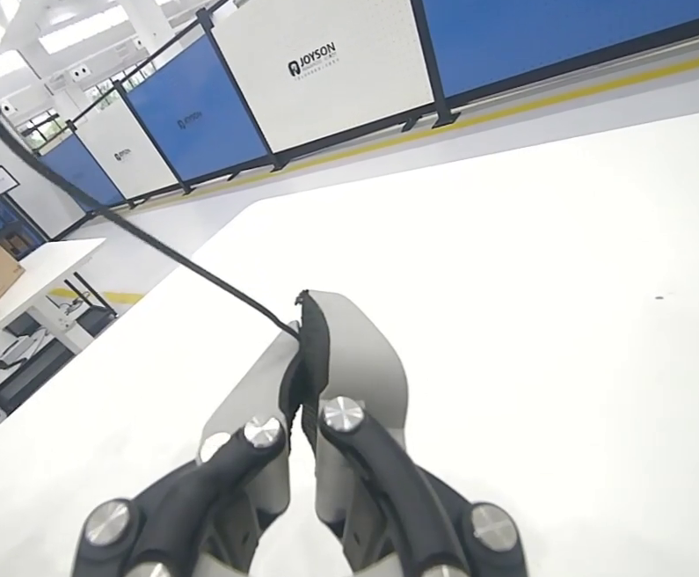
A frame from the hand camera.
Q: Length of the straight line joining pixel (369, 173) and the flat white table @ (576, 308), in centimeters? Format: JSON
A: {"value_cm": 211}
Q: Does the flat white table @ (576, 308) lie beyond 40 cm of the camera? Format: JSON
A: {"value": false}
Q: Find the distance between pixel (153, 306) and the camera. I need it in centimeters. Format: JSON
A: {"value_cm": 50}
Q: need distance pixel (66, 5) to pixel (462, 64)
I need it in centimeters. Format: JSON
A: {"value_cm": 584}
